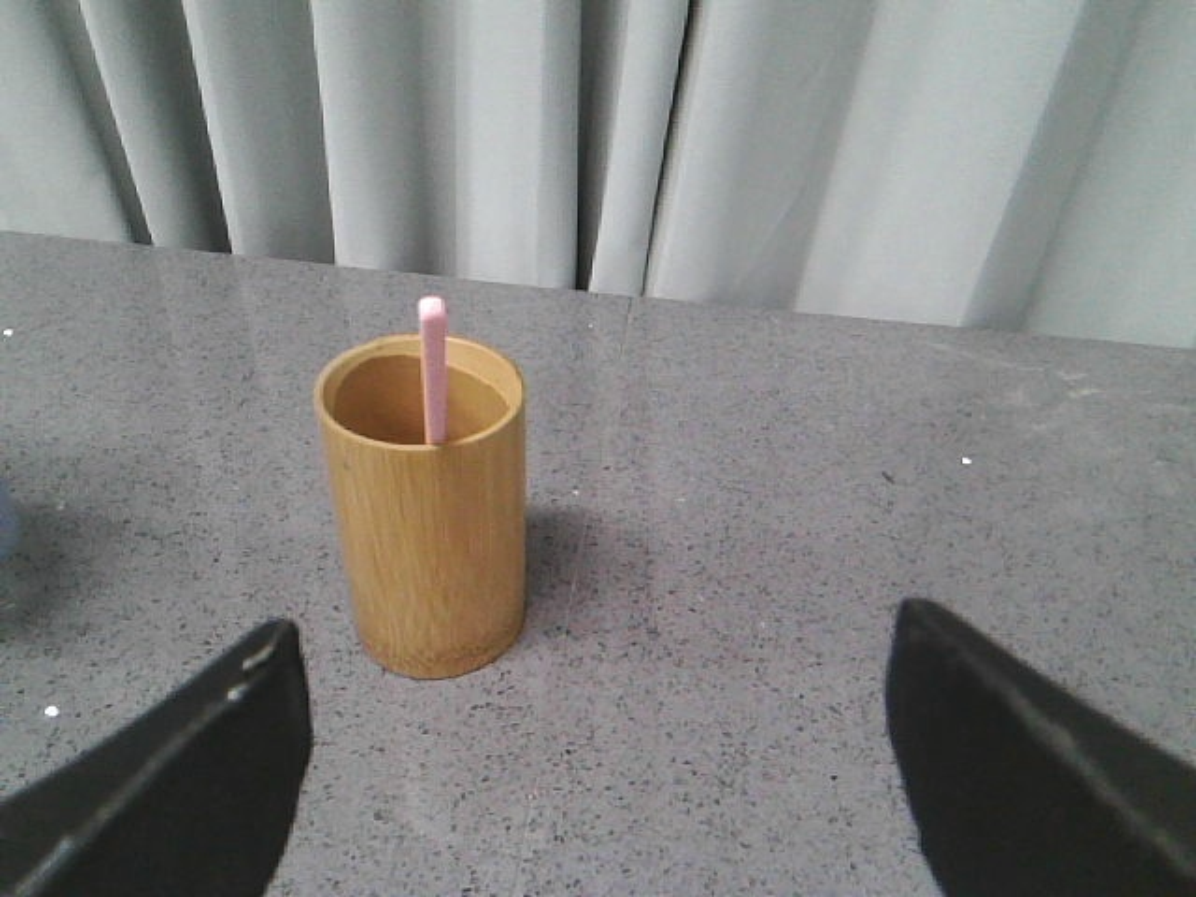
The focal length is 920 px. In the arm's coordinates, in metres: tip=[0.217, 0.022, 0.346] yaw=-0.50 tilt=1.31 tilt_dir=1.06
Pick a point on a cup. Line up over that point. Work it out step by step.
Cup: at (430, 514)
Going straight down, the gripper lands: below the image
Error right in the image ≈ -0.065 m
Error up in the image ≈ 0.186 m
Image right, in the arm's axes = (cos(yaw), sin(yaw)) = (cos(-0.50), sin(-0.50)) = (0.878, -0.479)
Image up, in the arm's axes = (-sin(yaw), cos(yaw)) = (0.479, 0.878)
Move = error right * image right + error up * image up = -0.065 * (0.878, -0.479) + 0.186 * (0.479, 0.878) = (0.032, 0.194) m
Goal = tip + move = (0.217, 0.022) + (0.032, 0.194) = (0.249, 0.216) m
Distance to move = sqrt(0.032^2 + 0.194^2) = 0.197 m
Lined up to begin with (within 0.02 m)? 0.197 >= 0.02, so no
